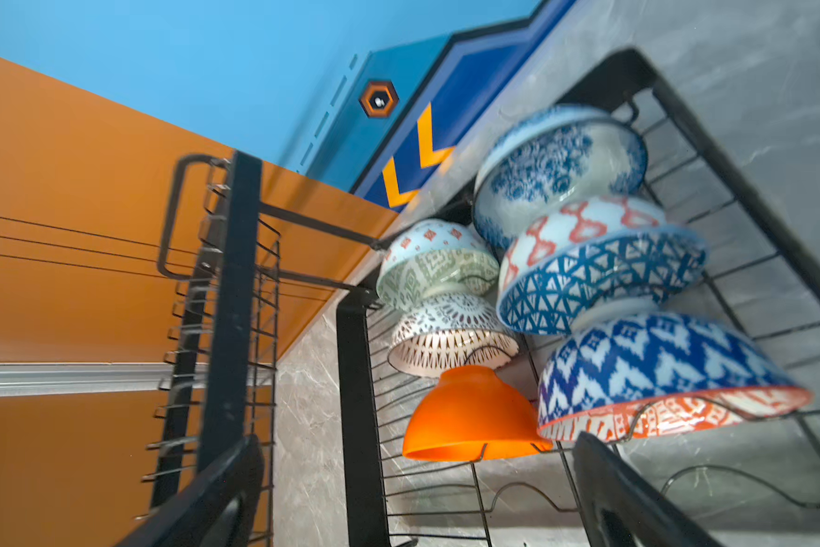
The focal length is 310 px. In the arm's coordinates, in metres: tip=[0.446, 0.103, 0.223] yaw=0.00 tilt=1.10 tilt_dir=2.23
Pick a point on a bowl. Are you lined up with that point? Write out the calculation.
Bowl: pixel (572, 154)
Where the gripper would land, going straight down: (556, 424)
Offset right in the image ≈ 0.007 m
Offset up in the image ≈ 0.163 m
Image right, in the arm's axes = (cos(yaw), sin(yaw)) = (cos(0.00), sin(0.00)) = (1.000, 0.000)
Image up, in the arm's axes = (-sin(yaw), cos(yaw)) = (0.000, 1.000)
Move = offset right · image right + offset up · image up = 0.007 · (1.000, 0.000) + 0.163 · (0.000, 1.000) = (0.007, 0.163) m
Target = tip + move = (0.446, 0.103) + (0.007, 0.163) = (0.453, 0.266) m
Distance to move = √(0.007² + 0.163²) = 0.163 m
Lined up (within 0.02 m)? 0.163 ≥ 0.02, so no
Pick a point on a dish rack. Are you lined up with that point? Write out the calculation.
Dish rack: pixel (423, 509)
Where the gripper would land, going straight down: (556, 424)
Offset right in the image ≈ -0.235 m
Offset up in the image ≈ -0.113 m
Image right, in the arm's axes = (cos(yaw), sin(yaw)) = (cos(0.00), sin(0.00)) = (1.000, 0.000)
Image up, in the arm's axes = (-sin(yaw), cos(yaw)) = (0.000, 1.000)
Move = offset right · image right + offset up · image up = -0.235 · (1.000, 0.000) + (-0.113) · (0.000, 1.000) = (-0.235, -0.113) m
Target = tip + move = (0.446, 0.103) + (-0.235, -0.113) = (0.211, -0.010) m
Distance to move = √((-0.235)² + (-0.113)²) = 0.261 m
Lined up (within 0.02 m)? 0.261 ≥ 0.02, so no
